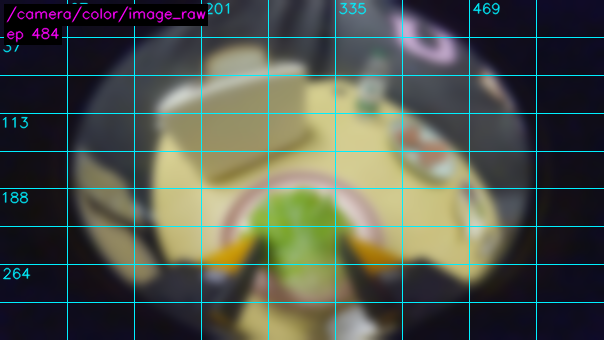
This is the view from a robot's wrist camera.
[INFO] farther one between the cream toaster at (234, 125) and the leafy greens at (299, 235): cream toaster
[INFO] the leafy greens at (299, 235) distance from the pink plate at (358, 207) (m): 0.101
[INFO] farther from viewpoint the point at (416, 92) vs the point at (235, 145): point at (416, 92)
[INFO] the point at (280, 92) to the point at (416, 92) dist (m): 0.558
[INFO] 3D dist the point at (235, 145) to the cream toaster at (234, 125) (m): 0.039
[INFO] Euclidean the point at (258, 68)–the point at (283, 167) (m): 0.187
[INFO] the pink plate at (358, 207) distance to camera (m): 0.196
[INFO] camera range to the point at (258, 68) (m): 0.149
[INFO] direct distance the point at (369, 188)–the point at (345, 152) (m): 0.094
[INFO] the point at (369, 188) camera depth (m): 0.243
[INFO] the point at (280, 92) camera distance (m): 0.167
